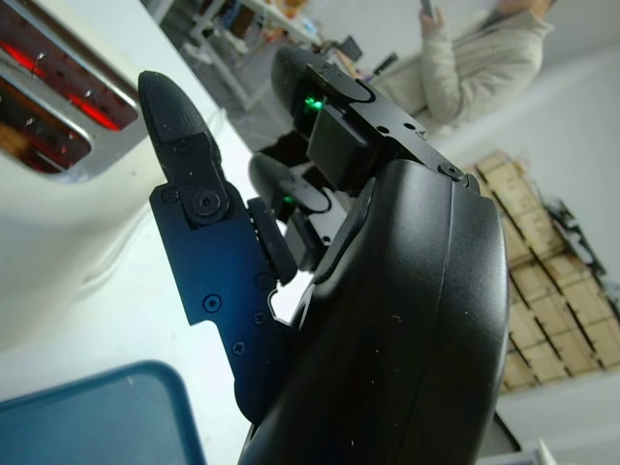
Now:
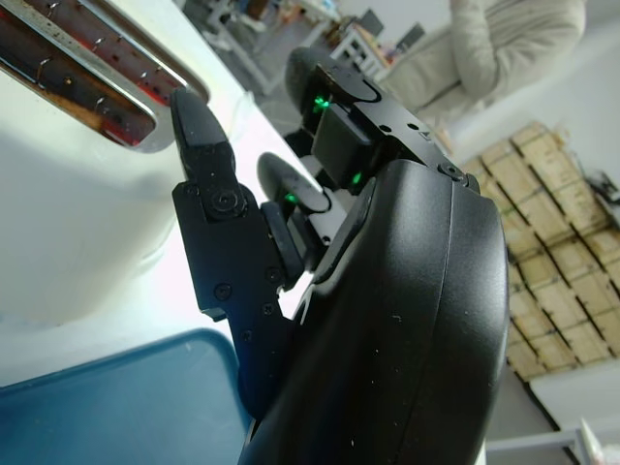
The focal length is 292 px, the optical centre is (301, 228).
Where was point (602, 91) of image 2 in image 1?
[560, 126]
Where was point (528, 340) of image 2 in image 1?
hidden
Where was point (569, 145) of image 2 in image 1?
[529, 174]
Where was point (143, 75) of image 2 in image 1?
[88, 93]
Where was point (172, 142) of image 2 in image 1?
[106, 171]
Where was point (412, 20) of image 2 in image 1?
[388, 49]
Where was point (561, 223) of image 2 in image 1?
[521, 247]
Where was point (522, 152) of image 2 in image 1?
[486, 179]
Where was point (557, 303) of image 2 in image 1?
[517, 323]
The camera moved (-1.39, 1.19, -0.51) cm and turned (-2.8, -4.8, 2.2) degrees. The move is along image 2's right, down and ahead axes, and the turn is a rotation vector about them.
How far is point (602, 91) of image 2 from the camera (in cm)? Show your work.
Same point in image 1: (560, 126)
Lens distortion: too large to triangulate
Depth by eye ≈ 247.0 cm
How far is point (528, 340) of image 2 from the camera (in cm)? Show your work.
Same point in image 1: hidden, so can't triangulate
Depth by eye ≈ 270.8 cm
